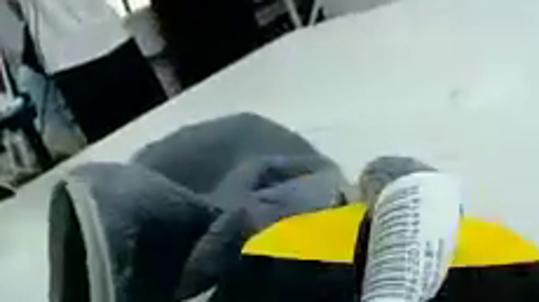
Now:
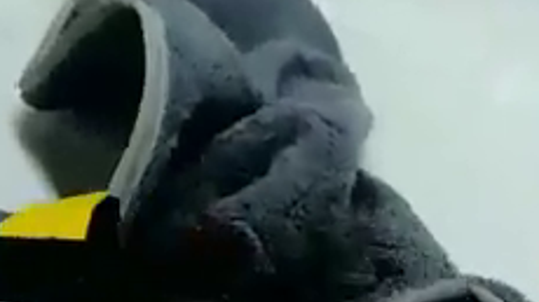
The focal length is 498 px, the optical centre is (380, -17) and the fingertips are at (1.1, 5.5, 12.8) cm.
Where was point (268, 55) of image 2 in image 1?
[234, 180]
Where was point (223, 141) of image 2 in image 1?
[192, 263]
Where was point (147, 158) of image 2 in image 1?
[112, 300]
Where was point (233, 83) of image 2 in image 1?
[179, 207]
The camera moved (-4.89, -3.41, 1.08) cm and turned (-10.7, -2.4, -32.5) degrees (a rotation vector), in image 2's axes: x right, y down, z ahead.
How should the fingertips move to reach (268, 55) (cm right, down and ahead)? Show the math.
In image 1: (234, 180)
Lens distortion: too large to triangulate
Depth ≈ 26.9 cm
Right of the camera ≈ -6.2 cm
Down from the camera ≈ 4.0 cm
From the fingertips = (right, down, depth) - fingertips = (-6.2, 4.0, 26.9) - (1.1, 5.5, 12.8) = (-7.3, -1.5, 14.1) cm
Would the fingertips close on that exact spot? no
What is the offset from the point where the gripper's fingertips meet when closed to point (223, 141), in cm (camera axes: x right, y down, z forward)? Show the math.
In image 1: (192, 263)
Lens distortion: too large to triangulate
Depth ≈ 17.2 cm
Right of the camera ≈ -5.8 cm
Down from the camera ≈ 5.9 cm
From the fingertips = (right, down, depth) - fingertips = (-5.8, 5.9, 17.2) - (1.1, 5.5, 12.8) = (-6.9, 0.4, 4.4) cm
Would the fingertips close on that exact spot? no
